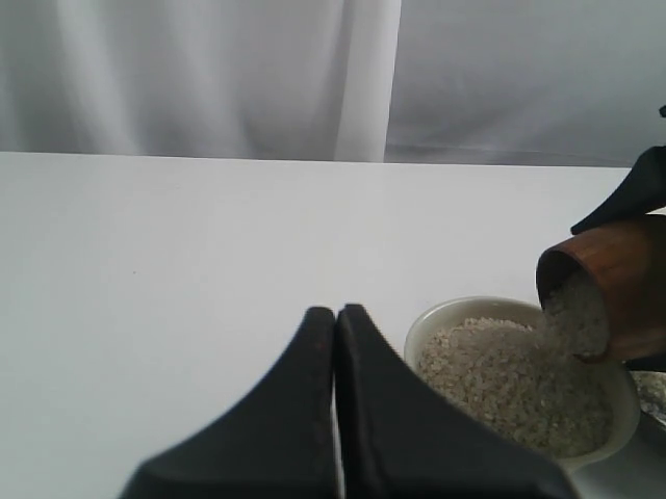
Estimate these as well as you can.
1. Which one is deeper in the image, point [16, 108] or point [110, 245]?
Point [16, 108].
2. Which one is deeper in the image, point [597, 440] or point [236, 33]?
Point [236, 33].
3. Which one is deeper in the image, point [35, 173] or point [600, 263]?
Point [35, 173].
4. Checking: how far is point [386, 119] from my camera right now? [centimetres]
Around 68.2 cm.
